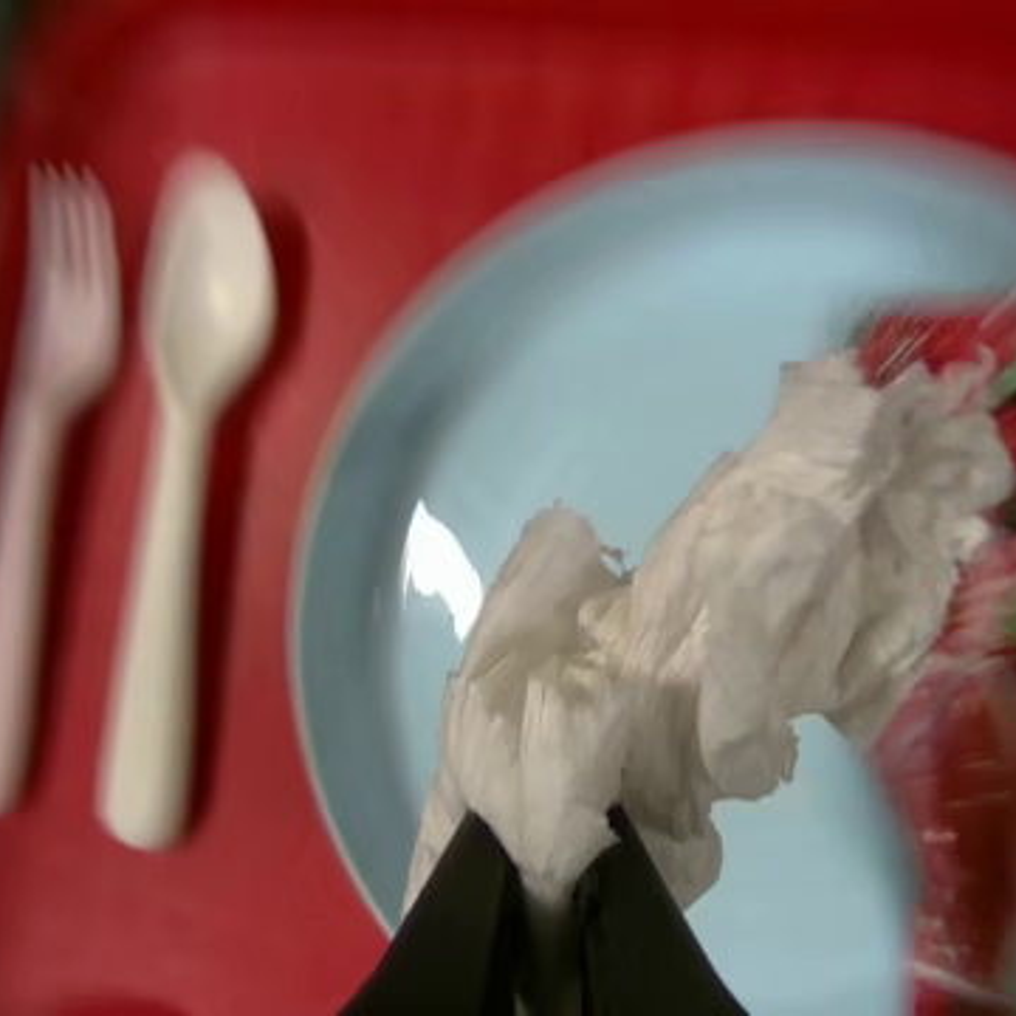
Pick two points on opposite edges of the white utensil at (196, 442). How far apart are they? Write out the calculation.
Physical size ≈ 15.8 cm
Edge pixels: (161, 844), (222, 161)
Size in pixels = √((222 - 161)² + (844 - 161)²) = 686 px
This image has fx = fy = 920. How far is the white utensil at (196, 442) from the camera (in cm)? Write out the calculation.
Distance from the camera = focal length · physical size / size in pixels = 920 · 15.8 / 686 = 21.2 cm
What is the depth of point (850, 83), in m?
0.182
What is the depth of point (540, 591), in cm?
10.1
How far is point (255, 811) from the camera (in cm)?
20.8
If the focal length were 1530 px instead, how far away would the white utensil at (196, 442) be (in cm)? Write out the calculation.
Distance from the camera = focal length · physical size / size in pixels = 1530 · 15.8 / 686 = 35.2 cm
